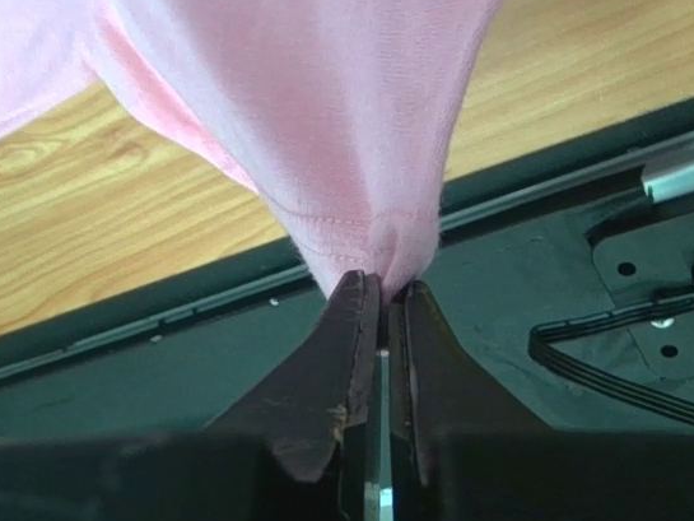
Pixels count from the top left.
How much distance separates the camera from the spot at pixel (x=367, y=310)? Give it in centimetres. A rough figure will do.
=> 12 centimetres
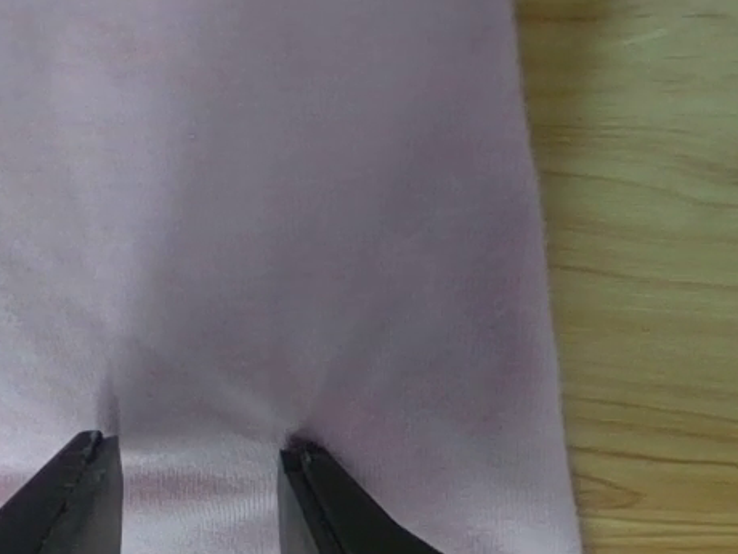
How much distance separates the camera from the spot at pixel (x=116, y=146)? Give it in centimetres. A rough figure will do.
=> 12 centimetres
